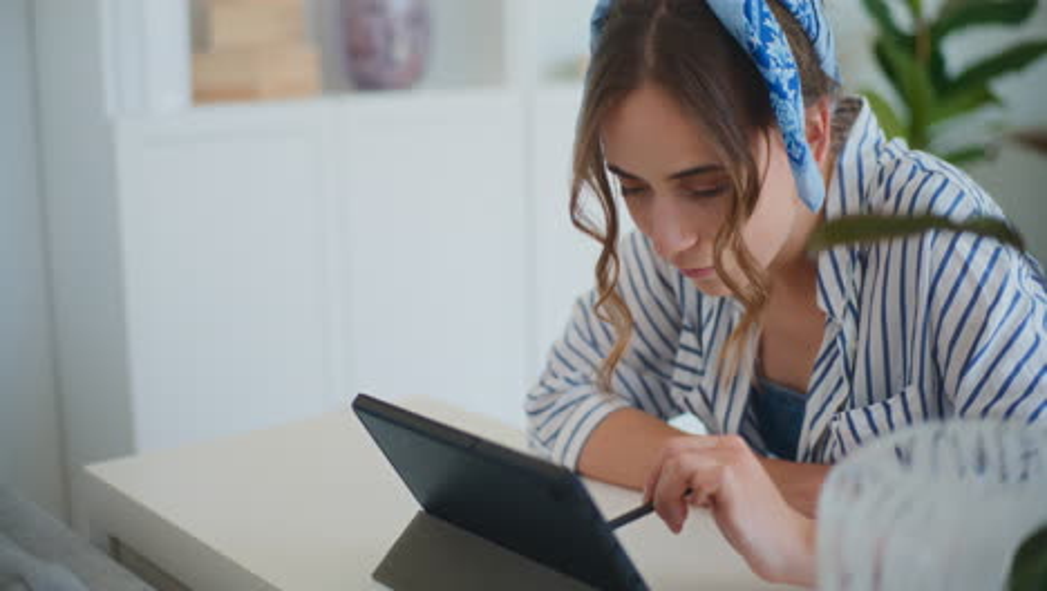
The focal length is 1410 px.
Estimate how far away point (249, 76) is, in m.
2.811
